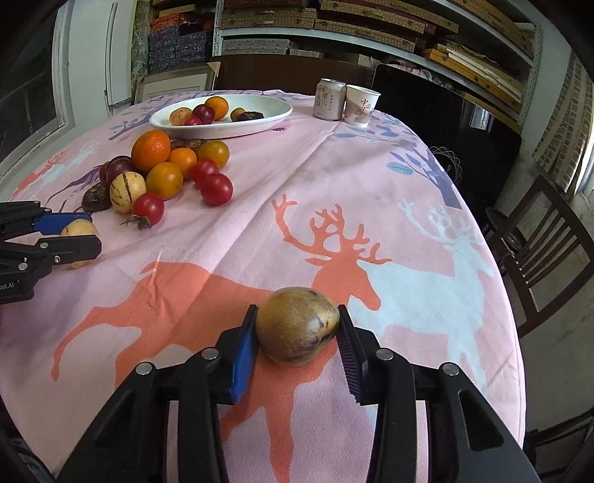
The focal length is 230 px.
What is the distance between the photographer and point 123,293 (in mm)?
120

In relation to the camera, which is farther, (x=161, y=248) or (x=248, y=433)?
(x=161, y=248)

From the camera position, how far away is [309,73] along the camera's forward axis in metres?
0.918

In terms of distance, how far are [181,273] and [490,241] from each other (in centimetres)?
86.9

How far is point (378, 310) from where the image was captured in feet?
0.457

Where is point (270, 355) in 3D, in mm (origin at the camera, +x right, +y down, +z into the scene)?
(-13, 47, 96)

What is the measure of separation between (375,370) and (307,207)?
0.508 ft

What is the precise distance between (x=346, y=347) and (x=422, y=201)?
0.211m

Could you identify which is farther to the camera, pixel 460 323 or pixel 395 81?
pixel 395 81

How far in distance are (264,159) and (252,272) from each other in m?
0.173

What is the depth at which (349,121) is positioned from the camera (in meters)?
0.412

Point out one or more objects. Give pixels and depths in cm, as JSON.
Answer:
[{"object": "pink tablecloth", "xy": [371, 178], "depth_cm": 24.5}, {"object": "brownish-yellow fruit", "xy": [297, 325], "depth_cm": 9.1}]

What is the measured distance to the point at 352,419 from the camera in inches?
3.61

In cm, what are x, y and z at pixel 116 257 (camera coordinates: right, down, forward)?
(-14.3, 0.3, 13.8)

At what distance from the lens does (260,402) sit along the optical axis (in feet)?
0.308

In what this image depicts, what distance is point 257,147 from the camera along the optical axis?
0.929 ft

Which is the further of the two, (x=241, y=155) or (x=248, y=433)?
(x=241, y=155)

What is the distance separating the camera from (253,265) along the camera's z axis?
0.501 feet
